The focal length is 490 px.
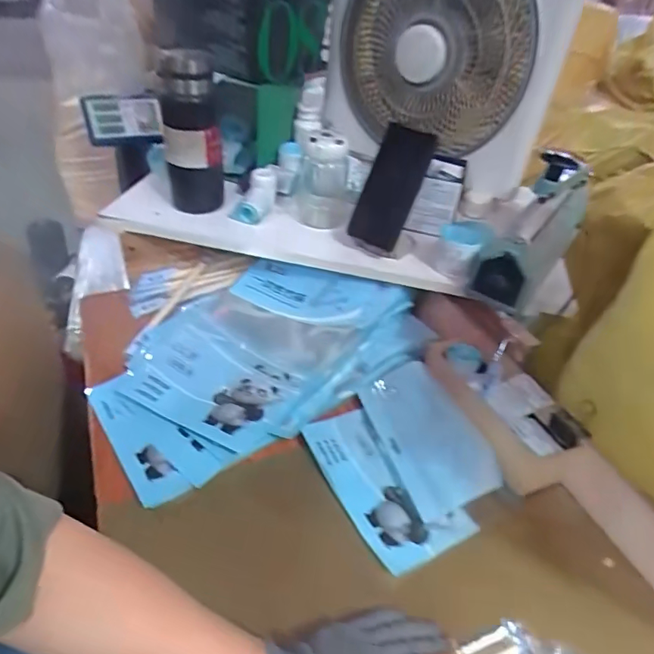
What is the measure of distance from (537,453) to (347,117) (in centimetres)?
68.1

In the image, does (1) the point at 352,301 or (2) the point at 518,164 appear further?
(2) the point at 518,164

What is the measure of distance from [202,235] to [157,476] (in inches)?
13.65

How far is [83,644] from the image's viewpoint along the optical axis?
0.327 metres

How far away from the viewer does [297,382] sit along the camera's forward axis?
1.998 ft

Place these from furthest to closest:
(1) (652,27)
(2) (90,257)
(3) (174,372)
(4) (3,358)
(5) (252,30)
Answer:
(1) (652,27)
(2) (90,257)
(4) (3,358)
(5) (252,30)
(3) (174,372)

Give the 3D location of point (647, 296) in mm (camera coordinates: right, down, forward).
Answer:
(303, -29, 465)

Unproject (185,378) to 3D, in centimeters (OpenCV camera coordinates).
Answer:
(-17.4, 6.4, 60.5)

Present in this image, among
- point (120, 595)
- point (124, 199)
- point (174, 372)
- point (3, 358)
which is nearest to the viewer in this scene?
point (120, 595)

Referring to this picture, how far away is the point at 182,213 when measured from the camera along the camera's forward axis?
75.0 centimetres

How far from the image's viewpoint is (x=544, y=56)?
2.212ft

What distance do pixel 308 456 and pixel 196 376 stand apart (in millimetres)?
170

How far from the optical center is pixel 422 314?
747 mm

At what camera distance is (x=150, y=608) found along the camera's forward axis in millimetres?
345

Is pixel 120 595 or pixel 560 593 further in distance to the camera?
pixel 560 593

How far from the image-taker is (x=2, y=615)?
29.2 centimetres

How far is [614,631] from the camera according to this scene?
472 mm

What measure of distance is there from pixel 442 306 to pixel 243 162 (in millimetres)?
410

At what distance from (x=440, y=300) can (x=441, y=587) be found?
1.211 feet

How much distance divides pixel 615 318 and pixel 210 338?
0.480m

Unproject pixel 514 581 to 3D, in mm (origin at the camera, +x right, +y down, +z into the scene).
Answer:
(191, 259, 501)

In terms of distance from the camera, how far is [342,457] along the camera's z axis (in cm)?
57.7

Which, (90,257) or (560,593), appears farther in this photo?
(90,257)
